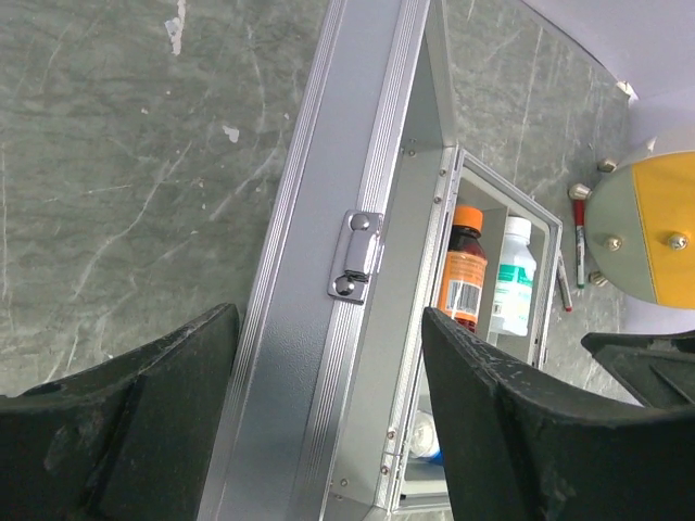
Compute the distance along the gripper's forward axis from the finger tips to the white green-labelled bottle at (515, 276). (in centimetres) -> About 13.8 centimetres along the axis.
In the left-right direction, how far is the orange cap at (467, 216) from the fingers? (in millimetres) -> 89 millimetres to the right, roughly.
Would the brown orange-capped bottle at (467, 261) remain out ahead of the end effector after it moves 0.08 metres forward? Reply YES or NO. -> YES
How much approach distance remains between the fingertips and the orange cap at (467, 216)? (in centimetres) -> 15.5 centimetres along the approach axis.
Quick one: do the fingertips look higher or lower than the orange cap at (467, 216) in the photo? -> The fingertips are lower in the photo.
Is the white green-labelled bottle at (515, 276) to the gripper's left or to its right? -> right
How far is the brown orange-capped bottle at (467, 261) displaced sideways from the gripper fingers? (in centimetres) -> 8.5 centimetres to the right, more or less.
